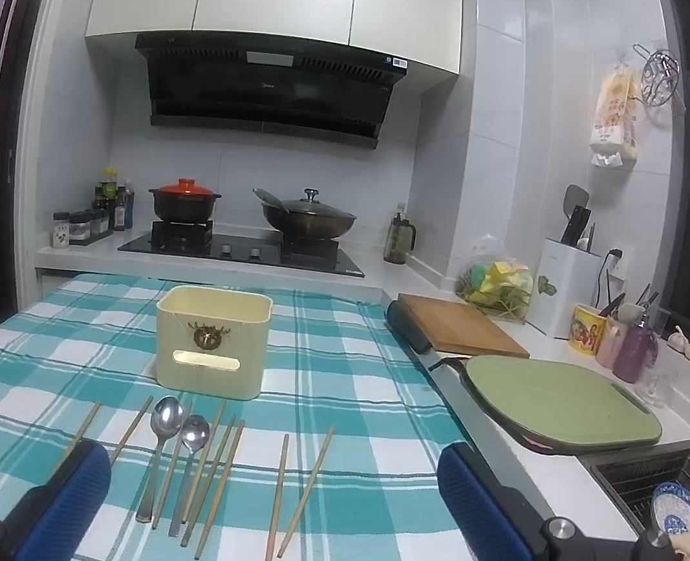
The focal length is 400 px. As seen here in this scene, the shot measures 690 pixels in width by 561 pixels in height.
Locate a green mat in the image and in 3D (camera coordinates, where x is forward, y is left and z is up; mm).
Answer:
(560, 406), at (539, -349, -181)

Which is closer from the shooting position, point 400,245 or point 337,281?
point 337,281

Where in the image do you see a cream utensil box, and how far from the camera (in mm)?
(213, 341), 506 mm

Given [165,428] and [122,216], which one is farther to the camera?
[122,216]

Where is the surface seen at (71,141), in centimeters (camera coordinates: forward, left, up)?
(101.7, 85.8, 49.0)

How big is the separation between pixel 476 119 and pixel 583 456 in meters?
0.994

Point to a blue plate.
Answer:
(680, 516)

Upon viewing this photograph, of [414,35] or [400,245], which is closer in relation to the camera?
[414,35]

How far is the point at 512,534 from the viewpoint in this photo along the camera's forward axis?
7.2 centimetres

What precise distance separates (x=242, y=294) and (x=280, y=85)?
0.973 metres

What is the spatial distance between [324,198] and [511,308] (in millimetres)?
855

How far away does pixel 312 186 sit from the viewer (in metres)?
1.562

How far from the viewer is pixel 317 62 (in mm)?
1178

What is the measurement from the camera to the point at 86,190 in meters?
1.199

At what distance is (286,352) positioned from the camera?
2.342 ft

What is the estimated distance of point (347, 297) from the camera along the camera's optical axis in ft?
3.569

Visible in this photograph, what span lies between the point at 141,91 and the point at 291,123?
640 millimetres

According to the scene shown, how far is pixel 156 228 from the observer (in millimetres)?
1176

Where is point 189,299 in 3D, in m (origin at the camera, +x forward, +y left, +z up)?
(0.604, 0.248, -0.029)

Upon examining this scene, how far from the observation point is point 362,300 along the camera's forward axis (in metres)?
1.094
